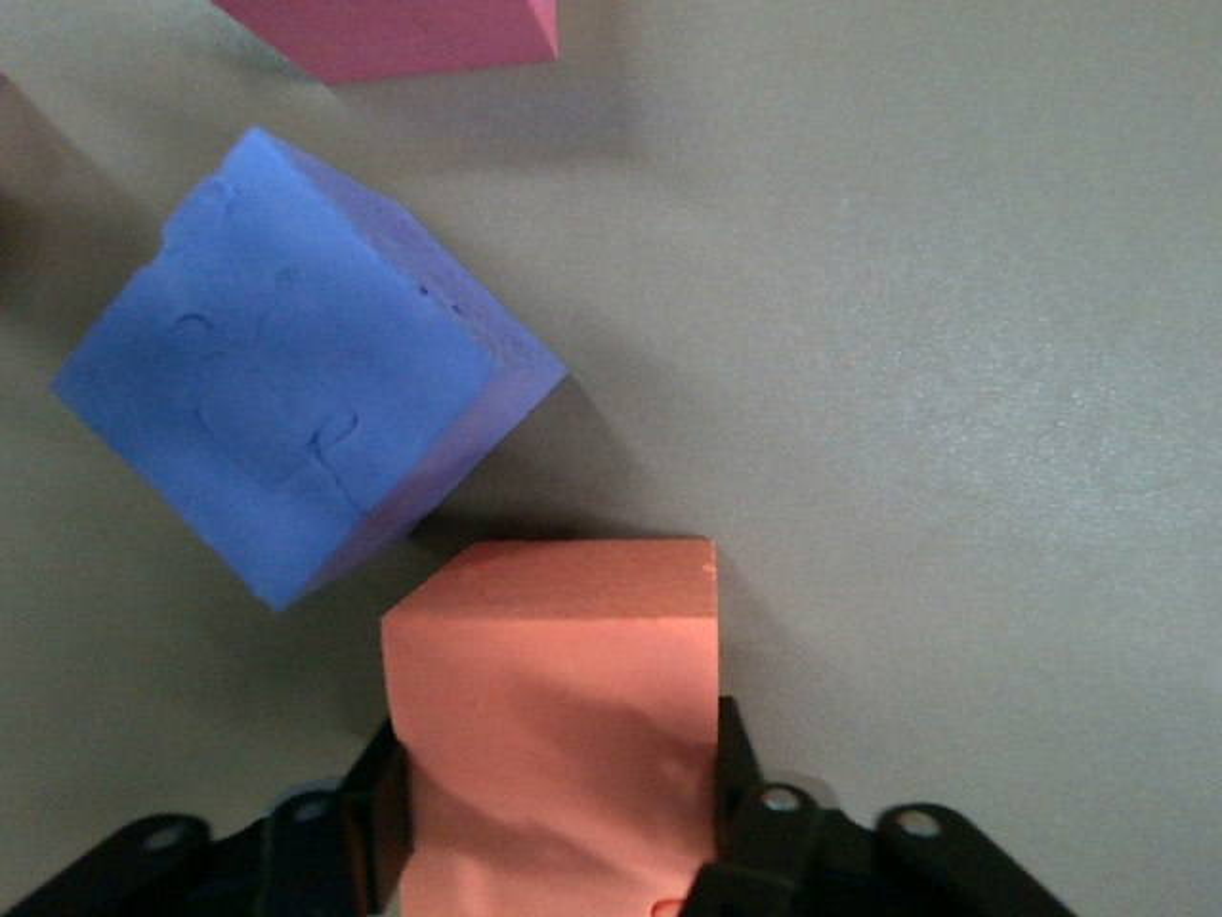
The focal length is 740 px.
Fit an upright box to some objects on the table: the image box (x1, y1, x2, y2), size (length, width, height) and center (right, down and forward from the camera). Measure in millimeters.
blue foam block: [53, 128, 565, 608]; [62, 59, 62]; [-53, -17, 154] mm

